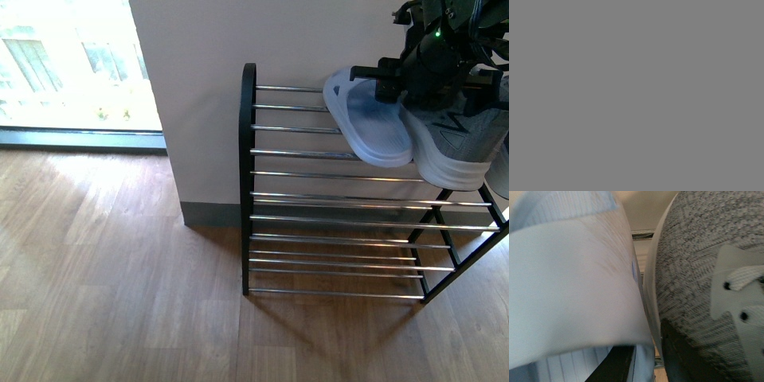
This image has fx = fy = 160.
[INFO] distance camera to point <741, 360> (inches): 2.7
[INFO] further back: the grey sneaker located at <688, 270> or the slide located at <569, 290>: grey sneaker
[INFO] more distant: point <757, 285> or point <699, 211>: point <699, 211>
